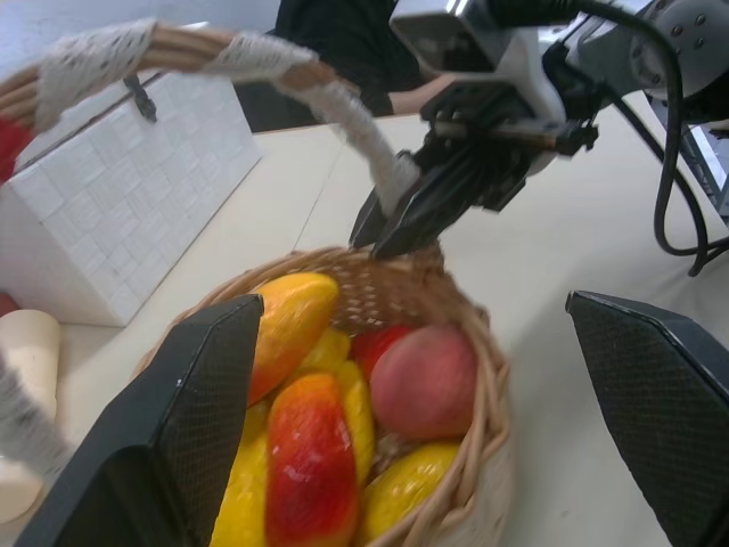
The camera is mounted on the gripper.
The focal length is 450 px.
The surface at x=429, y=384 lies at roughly 22.2 cm from the camera.
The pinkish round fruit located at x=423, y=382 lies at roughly 22.5 cm from the camera.
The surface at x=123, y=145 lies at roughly 41.6 cm from the camera.
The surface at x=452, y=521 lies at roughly 15.4 cm from the camera.
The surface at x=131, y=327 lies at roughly 44.9 cm from the camera.
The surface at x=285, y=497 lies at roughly 20.3 cm from the camera.
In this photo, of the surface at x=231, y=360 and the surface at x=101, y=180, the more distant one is the surface at x=101, y=180.
